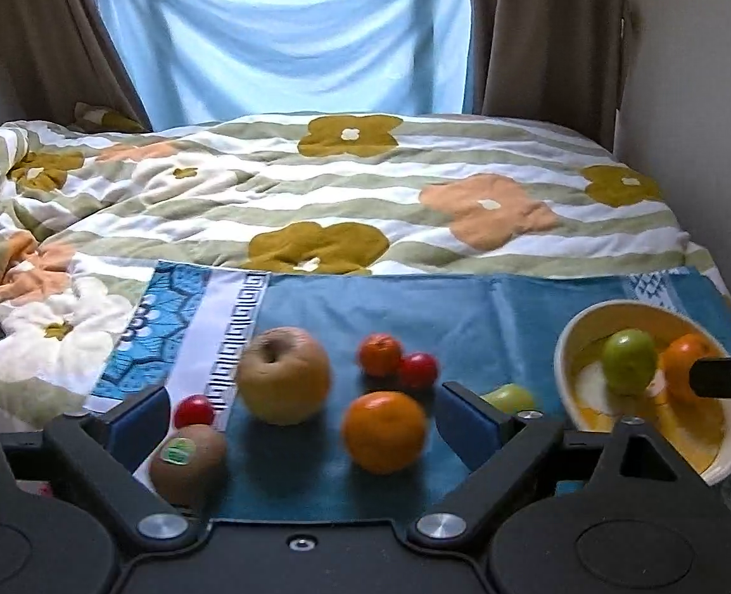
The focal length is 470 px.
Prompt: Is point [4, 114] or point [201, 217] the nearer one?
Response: point [201, 217]

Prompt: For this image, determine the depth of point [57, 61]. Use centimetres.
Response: 127.9

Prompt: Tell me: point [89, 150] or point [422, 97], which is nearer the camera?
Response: point [89, 150]

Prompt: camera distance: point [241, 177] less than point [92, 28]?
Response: Yes.

